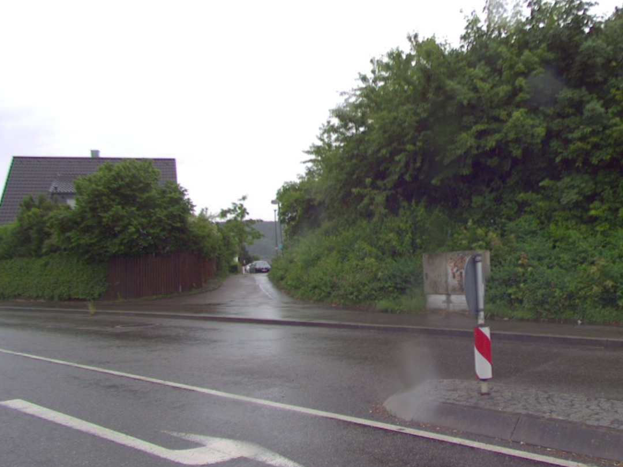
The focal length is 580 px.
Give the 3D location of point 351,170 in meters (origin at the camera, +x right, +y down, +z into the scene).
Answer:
(1.57, -2.33, 22.10)

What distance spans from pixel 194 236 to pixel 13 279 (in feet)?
28.8

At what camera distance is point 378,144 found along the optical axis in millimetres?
17790

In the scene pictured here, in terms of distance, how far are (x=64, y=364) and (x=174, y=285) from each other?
1474 centimetres

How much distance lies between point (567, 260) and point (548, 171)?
3.46m

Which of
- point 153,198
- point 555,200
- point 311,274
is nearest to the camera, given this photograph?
point 555,200

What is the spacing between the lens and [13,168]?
41575 millimetres

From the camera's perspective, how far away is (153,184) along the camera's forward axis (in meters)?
24.6

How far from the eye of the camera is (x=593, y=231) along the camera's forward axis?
1426 cm

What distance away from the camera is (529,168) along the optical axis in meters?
16.0

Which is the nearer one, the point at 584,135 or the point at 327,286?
the point at 584,135

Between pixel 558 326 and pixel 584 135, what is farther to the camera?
pixel 584 135

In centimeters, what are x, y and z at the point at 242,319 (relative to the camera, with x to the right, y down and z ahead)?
(-177, 222, 1552)

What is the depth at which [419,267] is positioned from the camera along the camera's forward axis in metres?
16.2

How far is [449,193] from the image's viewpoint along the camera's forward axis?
18.2 metres

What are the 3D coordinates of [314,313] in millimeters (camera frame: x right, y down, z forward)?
(105, 2177, 16176)

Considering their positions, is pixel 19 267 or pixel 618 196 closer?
pixel 618 196

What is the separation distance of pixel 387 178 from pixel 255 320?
22.7 feet

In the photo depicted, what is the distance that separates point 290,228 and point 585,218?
70.1 ft

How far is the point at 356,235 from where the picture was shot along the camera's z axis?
19580 mm

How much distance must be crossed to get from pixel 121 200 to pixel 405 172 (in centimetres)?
1201

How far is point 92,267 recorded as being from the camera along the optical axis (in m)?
24.3

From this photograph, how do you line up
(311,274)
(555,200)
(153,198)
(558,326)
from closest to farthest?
(558,326), (555,200), (311,274), (153,198)
